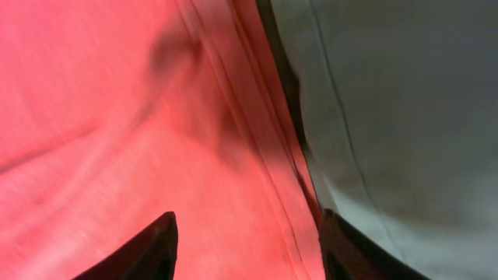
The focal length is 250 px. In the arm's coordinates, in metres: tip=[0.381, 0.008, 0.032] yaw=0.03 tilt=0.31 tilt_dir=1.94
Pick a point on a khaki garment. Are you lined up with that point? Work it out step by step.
Khaki garment: at (405, 102)
Spot straight below the gripper: (255, 190)
Offset right in the image ≈ 0.068 m
Offset up in the image ≈ 0.049 m
Image right, in the arm's axes = (cos(yaw), sin(yaw)) = (cos(0.03), sin(0.03)) = (1.000, 0.030)
Image up, in the arm's axes = (-sin(yaw), cos(yaw)) = (-0.030, 1.000)
Move = offset right × image right + offset up × image up = 0.068 × (1.000, 0.030) + 0.049 × (-0.030, 1.000) = (0.067, 0.051) m
Target = tip + move = (0.381, 0.008) + (0.067, 0.051) = (0.448, 0.059) m
Distance to move = √(0.067² + 0.051²) = 0.084 m
Lined up (within 0.02 m)? 0.084 ≥ 0.02, so no
